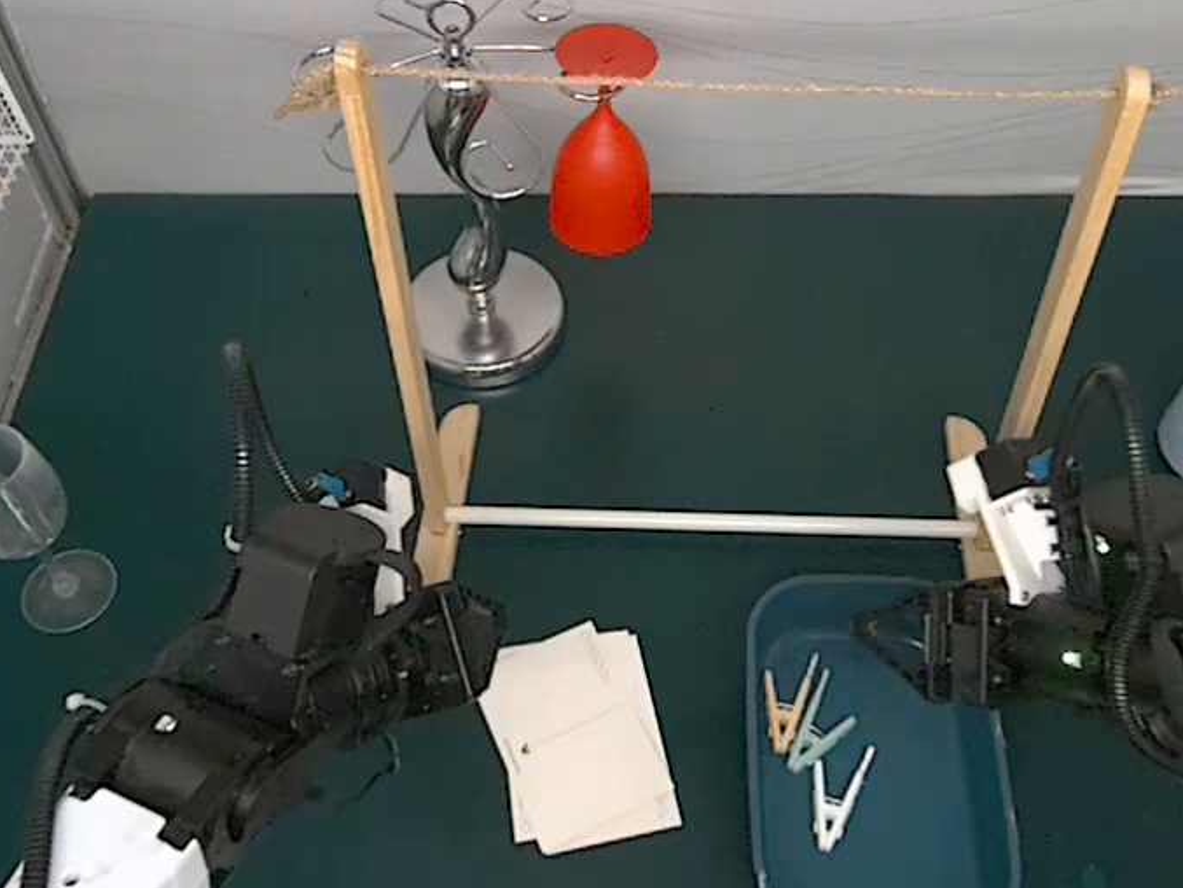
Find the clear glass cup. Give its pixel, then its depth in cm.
(6, 500), 88.2 cm
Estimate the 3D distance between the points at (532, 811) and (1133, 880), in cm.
40.0
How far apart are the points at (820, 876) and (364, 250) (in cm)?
49.9
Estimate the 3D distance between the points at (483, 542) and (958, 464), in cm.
40.9
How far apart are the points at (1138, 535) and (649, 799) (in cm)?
41.7
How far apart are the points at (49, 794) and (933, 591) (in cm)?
45.4
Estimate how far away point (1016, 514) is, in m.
0.733
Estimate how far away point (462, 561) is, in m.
0.990
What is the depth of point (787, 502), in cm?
101.4
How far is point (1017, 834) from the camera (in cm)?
79.5
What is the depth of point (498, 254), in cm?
107.9
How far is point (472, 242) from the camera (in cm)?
106.6
